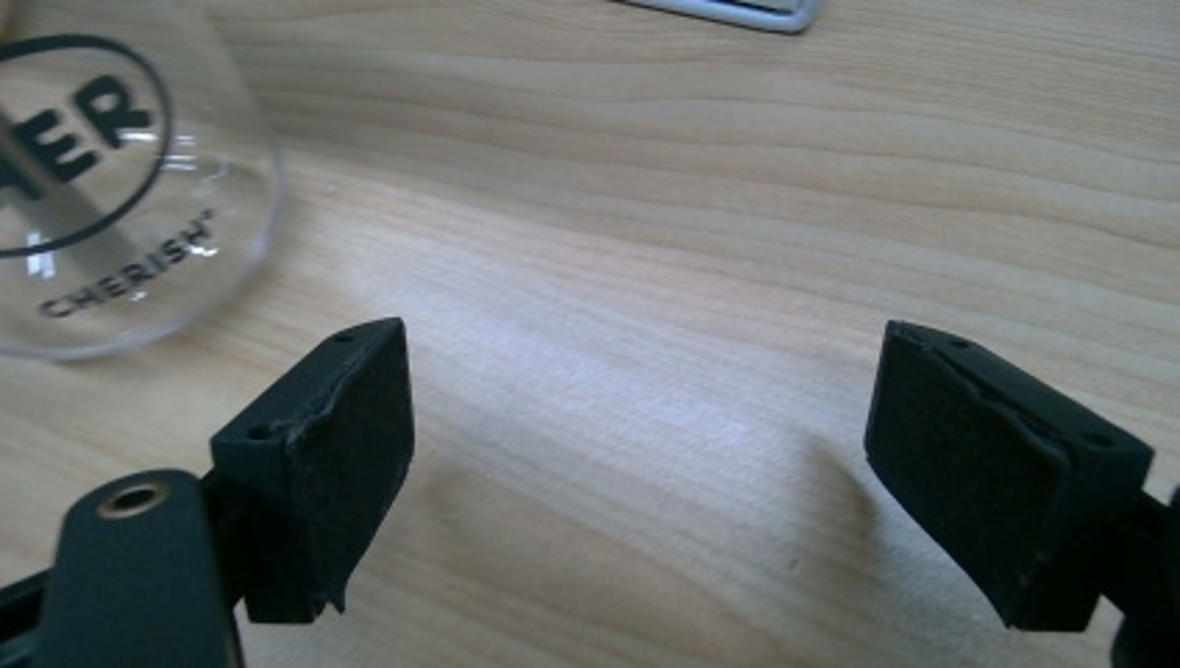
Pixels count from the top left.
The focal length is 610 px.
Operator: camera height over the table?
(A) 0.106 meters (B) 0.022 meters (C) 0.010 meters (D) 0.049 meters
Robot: A
